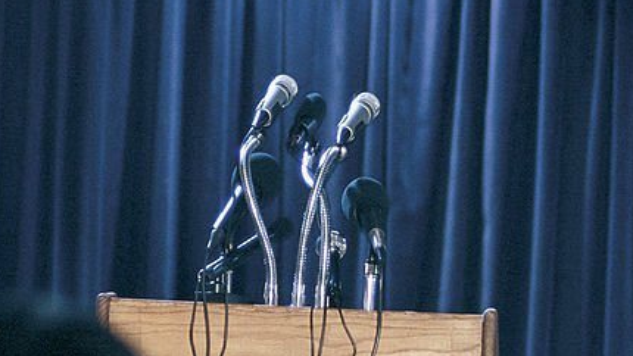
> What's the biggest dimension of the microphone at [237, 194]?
roughly 0.19 meters
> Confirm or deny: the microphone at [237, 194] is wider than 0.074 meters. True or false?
false
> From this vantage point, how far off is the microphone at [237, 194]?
roughly 3.42 meters
